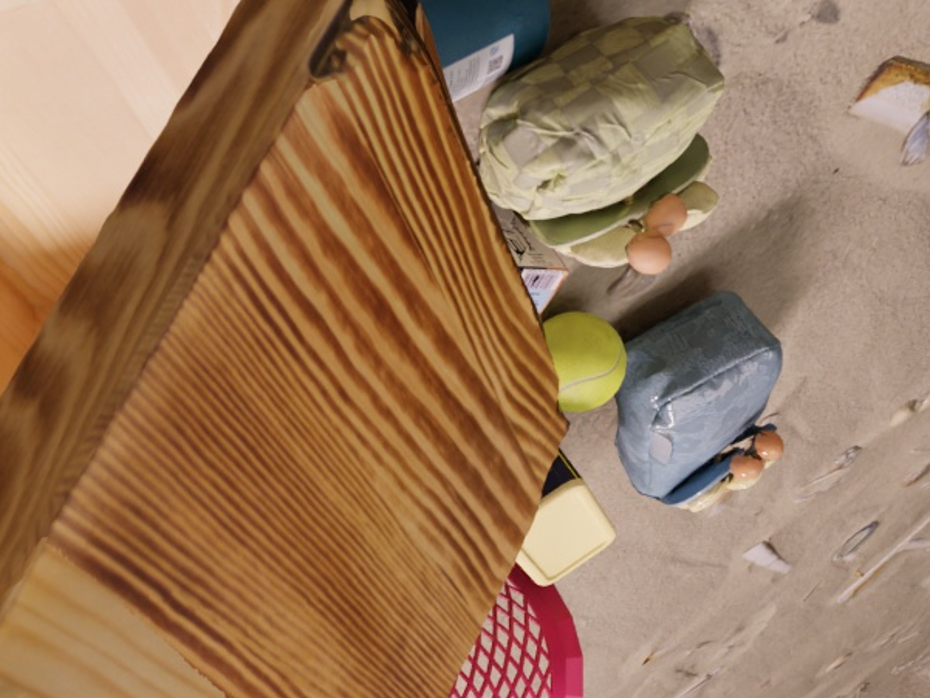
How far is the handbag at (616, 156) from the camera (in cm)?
69.1
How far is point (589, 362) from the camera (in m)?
0.89
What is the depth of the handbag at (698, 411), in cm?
102.6
